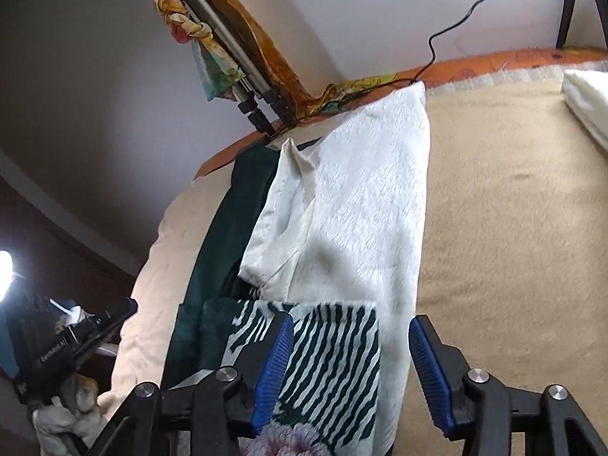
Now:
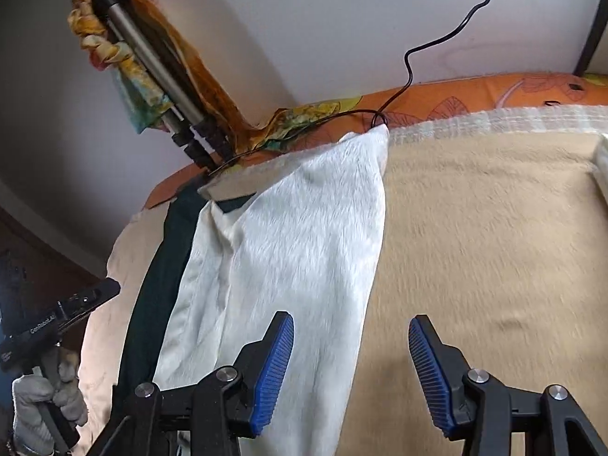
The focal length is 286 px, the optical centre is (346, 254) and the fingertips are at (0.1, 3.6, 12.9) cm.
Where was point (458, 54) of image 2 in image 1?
[467, 38]
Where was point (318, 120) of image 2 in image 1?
[364, 89]
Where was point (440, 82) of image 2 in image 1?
[456, 60]
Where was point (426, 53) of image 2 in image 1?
[444, 38]
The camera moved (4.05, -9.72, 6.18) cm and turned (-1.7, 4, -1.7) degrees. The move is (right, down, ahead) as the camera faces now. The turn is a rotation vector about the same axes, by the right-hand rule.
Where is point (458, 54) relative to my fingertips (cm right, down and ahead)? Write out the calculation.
In image 1: (467, 38)
Lens distortion: too large to triangulate
Depth ≈ 21.0 cm
Right of the camera ≈ 10.8 cm
Down from the camera ≈ -19.4 cm
From the fingertips = (right, down, depth) − fingertips = (10.8, -19.4, 21.0) − (0.1, 3.6, 12.9) = (10.7, -23.0, 8.1) cm
Between the fingers? no
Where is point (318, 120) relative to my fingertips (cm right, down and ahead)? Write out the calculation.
In image 1: (364, 89)
Lens distortion: too large to triangulate
Depth ≈ 29.8 cm
Right of the camera ≈ -3.2 cm
Down from the camera ≈ -15.3 cm
From the fingertips = (right, down, depth) − fingertips = (-3.2, -15.3, 29.8) − (0.1, 3.6, 12.9) = (-3.3, -18.9, 16.9) cm
Between the fingers? no
